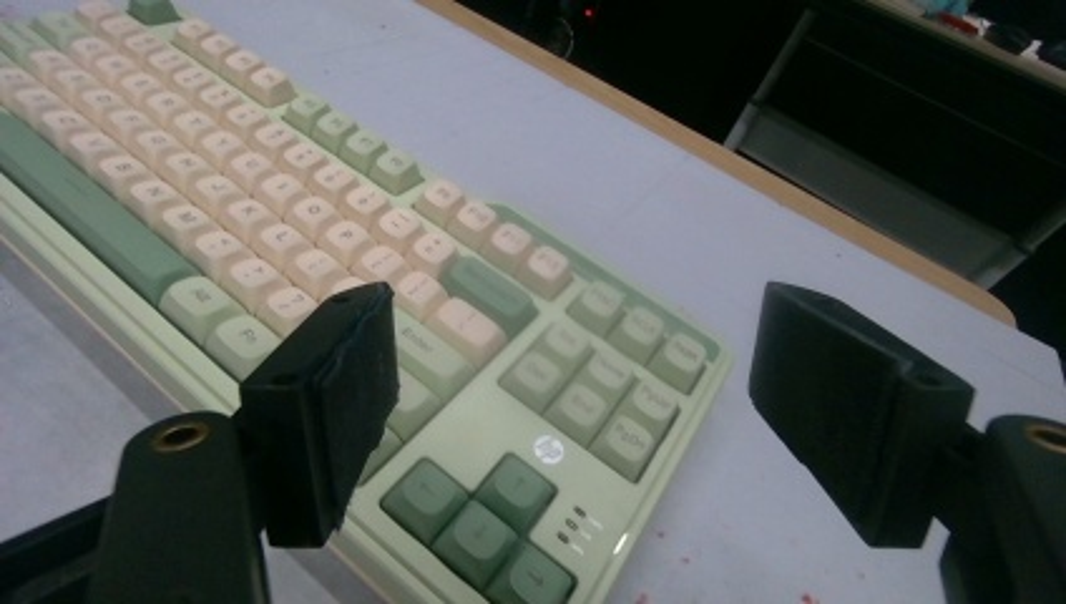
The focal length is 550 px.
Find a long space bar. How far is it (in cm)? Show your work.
Pixel: (142, 257)
Edges: (68, 228), (102, 188)
Apparent span = sqrt((102 - 68)^2 + (228 - 188)^2) = 52 px
Real span: about 1.8 cm
Distance from the camera = focal length * real span / apparent span = 550 * 1.8 / 52 = 19.0 cm
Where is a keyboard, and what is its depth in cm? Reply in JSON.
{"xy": [212, 202], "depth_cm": 21.0}
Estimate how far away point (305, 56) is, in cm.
37.2
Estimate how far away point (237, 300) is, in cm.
18.8
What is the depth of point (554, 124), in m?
0.402
